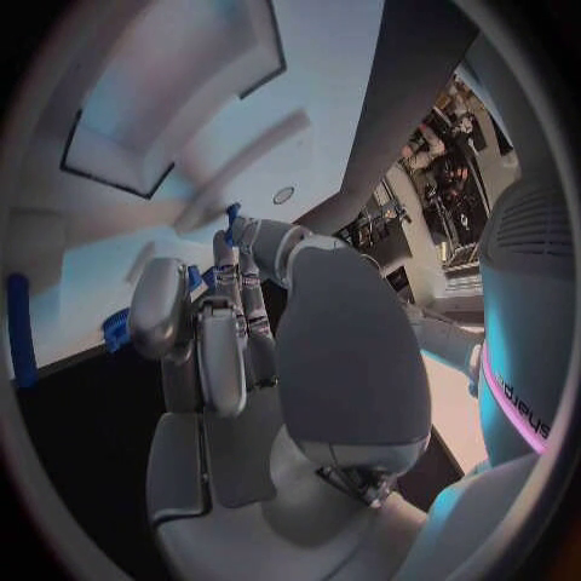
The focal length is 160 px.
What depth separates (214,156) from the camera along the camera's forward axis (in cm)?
7.1

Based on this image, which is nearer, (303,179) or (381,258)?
(303,179)

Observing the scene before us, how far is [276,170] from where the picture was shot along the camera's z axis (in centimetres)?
11.0

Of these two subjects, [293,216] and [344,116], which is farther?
[293,216]

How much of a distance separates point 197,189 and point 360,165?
0.203 metres

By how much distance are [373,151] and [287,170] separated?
0.453 feet

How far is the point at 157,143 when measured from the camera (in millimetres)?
37

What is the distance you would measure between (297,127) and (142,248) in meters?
0.126

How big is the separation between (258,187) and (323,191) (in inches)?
4.74

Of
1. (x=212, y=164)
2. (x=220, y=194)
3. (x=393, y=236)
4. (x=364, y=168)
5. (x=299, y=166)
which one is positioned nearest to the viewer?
(x=212, y=164)

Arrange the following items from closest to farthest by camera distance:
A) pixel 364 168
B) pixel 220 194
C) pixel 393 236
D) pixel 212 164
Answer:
pixel 212 164
pixel 220 194
pixel 364 168
pixel 393 236

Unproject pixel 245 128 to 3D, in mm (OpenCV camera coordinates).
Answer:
(-21, -66, 66)

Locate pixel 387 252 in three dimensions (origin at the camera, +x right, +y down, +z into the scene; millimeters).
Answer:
(936, -277, 1310)

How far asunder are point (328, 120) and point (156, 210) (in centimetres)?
12.3

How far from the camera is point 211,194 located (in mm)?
93

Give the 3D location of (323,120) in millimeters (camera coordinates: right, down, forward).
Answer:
(26, -94, 88)

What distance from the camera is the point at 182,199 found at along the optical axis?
8.3 centimetres

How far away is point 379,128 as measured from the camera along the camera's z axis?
12.2 centimetres

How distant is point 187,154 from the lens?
0.060 metres

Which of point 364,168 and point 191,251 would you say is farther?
point 364,168

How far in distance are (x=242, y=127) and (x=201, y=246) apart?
0.338 ft

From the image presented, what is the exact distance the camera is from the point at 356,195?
0.997 ft

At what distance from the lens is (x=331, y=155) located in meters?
0.132
